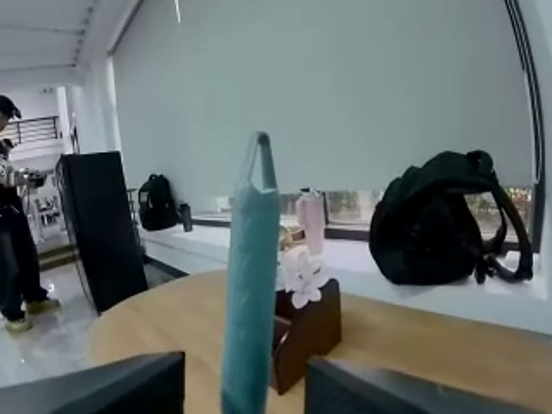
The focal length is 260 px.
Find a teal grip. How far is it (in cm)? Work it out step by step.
Location: (253, 231)
Opposite edges: (227, 276), (273, 279)
Size in pixels = √((273 - 227)² + (279 - 276)²) = 46 px
True size ≈ 1.8 cm
Distance from the camera = focal length · true size / size in pixels = 260 · 1.8 / 46 = 10.2 cm
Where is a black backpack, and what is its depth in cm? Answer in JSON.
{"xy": [426, 239], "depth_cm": 59.2}
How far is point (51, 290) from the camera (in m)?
2.176
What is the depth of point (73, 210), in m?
1.439
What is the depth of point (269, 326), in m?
0.100
